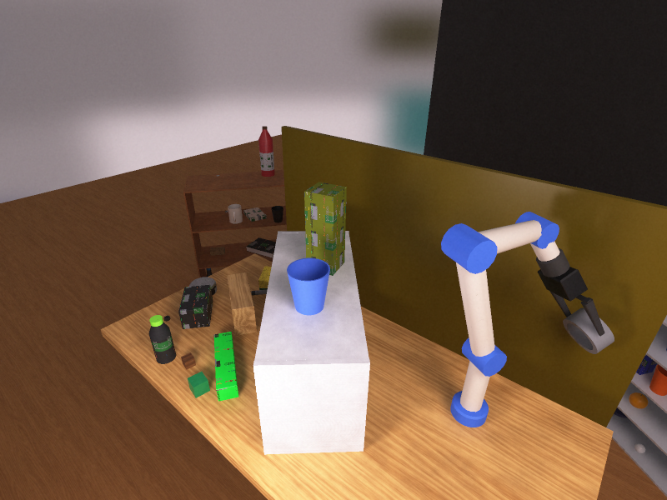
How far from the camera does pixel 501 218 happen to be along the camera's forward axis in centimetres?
105.7

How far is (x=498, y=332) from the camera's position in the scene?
1.197 metres

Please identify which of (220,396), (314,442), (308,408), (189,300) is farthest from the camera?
(189,300)

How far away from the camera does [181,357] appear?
1030 millimetres

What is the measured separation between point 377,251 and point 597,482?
0.842 metres

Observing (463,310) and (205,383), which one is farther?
(463,310)

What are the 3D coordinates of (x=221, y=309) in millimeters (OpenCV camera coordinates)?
(-352, 187, 1244)

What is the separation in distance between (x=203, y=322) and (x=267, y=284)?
9.69 inches

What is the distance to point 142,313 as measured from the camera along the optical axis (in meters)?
1.222

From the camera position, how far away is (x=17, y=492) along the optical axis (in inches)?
63.65

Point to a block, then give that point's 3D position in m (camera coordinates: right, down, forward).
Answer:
[198, 384], at (-0.319, 0.319, 0.938)

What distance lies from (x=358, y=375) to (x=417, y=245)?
63.7 cm

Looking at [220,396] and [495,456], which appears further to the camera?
[220,396]

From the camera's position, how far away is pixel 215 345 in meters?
1.047

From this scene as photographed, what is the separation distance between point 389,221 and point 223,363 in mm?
673

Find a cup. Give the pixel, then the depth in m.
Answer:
[308, 290], 0.781 m

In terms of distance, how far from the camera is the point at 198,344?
1.107m

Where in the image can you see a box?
(196,307)

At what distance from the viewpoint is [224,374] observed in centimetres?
96.0

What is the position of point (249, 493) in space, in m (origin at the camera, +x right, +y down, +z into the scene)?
(-0.342, 0.997, 1.619)
